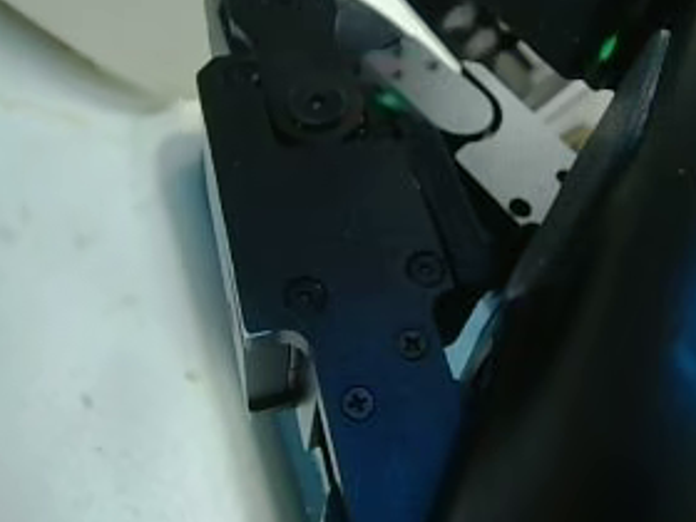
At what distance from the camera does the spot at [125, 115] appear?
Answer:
23.8 centimetres.
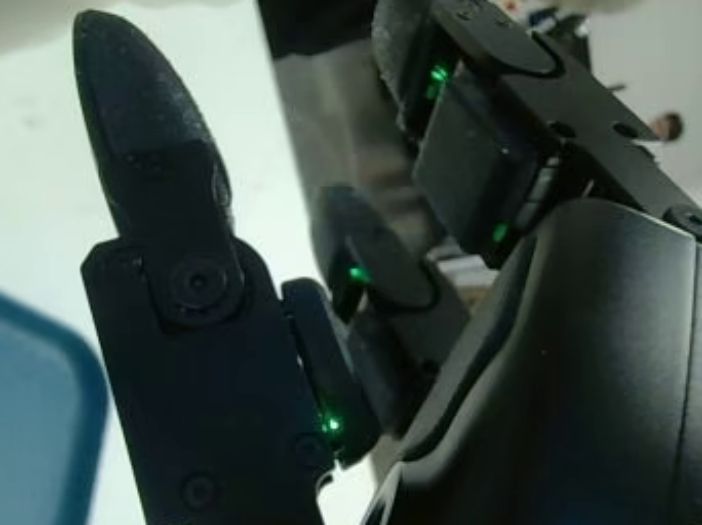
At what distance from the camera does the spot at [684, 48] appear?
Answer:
398.1 centimetres.
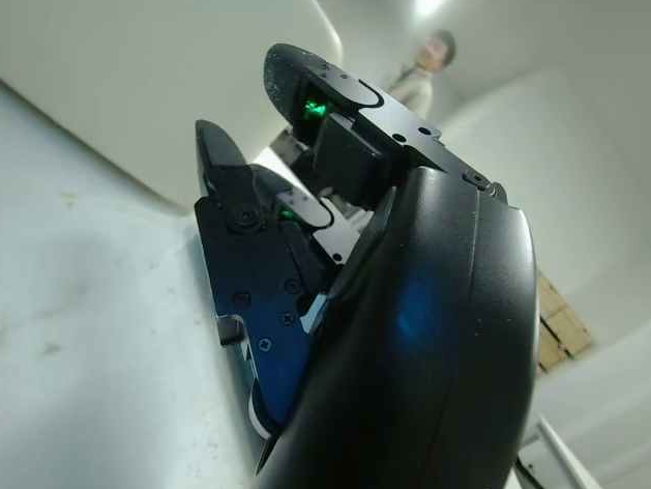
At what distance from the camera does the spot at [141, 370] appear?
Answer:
13.9 centimetres.
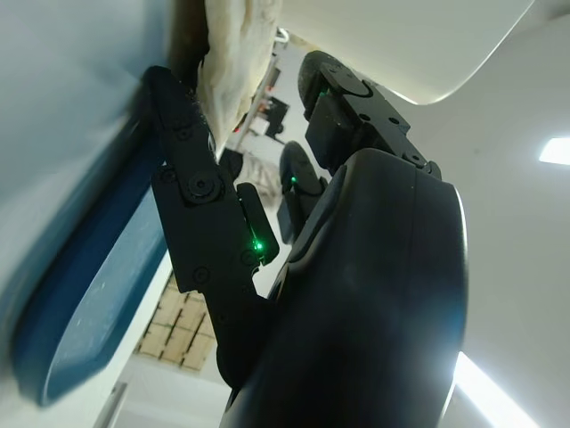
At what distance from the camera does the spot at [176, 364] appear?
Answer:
275.3 centimetres.
